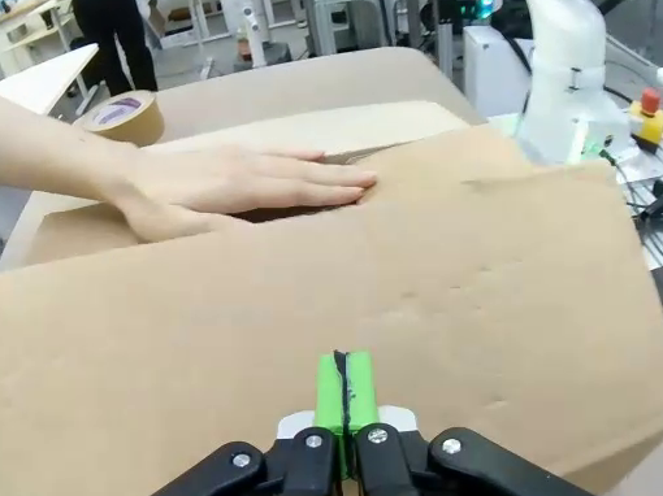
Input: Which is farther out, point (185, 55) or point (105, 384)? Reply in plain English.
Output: Point (185, 55) sits farther back.
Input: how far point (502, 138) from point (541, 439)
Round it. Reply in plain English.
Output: Best guess: 0.22 meters.
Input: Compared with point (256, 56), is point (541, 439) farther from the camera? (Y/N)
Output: N
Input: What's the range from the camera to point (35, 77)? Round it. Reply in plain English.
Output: Close to 1.02 meters.
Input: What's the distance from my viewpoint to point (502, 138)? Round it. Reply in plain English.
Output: I'd estimate 0.31 meters.
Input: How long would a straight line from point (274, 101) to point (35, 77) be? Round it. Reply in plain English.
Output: It's about 0.85 meters.
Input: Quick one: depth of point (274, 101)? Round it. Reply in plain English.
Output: Around 0.63 meters.
